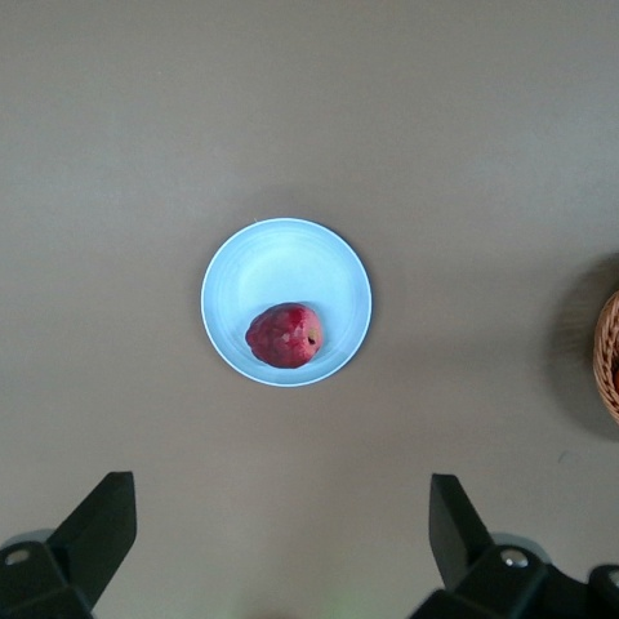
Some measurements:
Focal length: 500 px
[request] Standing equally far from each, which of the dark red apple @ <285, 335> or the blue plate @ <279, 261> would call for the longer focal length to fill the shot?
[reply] the dark red apple
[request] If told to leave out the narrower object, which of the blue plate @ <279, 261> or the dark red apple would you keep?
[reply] the blue plate
